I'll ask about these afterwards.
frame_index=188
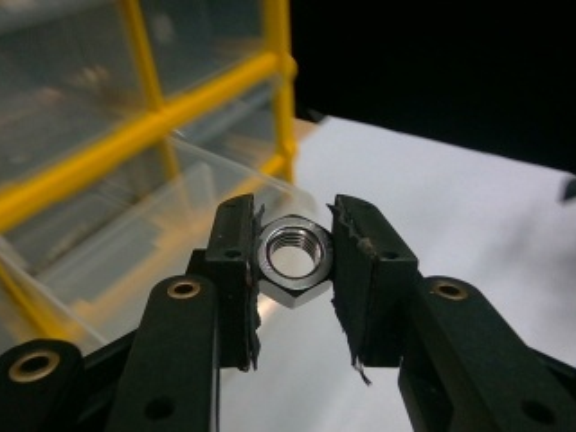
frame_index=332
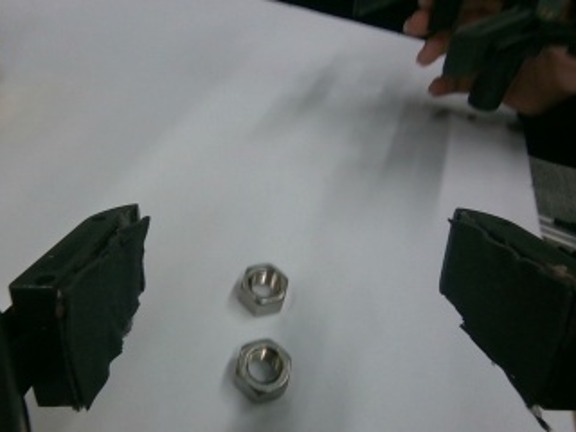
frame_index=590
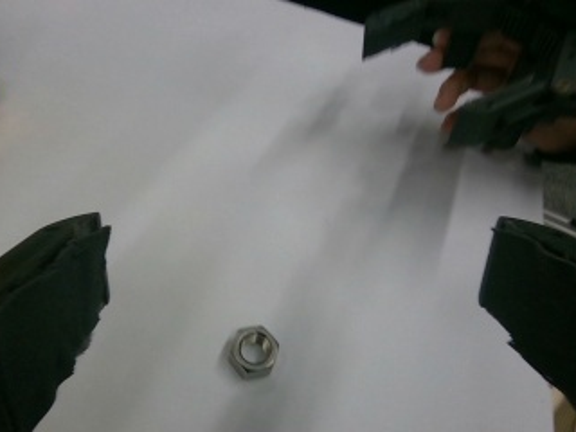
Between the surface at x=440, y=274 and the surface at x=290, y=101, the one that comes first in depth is the surface at x=440, y=274.
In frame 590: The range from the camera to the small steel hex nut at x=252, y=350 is 185 millimeters.
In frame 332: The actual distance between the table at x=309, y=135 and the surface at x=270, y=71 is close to 92 millimeters.
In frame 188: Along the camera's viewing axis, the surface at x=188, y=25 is 243 millimeters out.
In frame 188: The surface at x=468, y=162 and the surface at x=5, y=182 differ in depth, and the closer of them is the surface at x=5, y=182.
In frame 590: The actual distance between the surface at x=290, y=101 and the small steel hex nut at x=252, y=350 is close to 206 millimeters.
